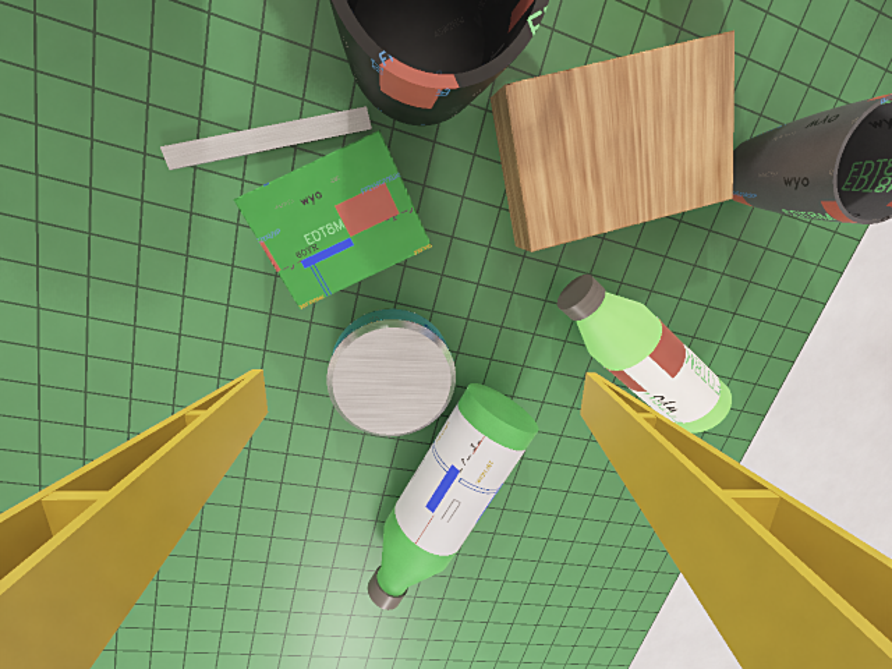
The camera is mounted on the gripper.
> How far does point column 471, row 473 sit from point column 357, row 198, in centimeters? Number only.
18.5
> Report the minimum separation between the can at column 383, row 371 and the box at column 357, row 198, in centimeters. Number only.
2.9
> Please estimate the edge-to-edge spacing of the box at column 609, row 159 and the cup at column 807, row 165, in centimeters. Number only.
1.5
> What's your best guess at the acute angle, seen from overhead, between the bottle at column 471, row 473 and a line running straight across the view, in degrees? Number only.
60
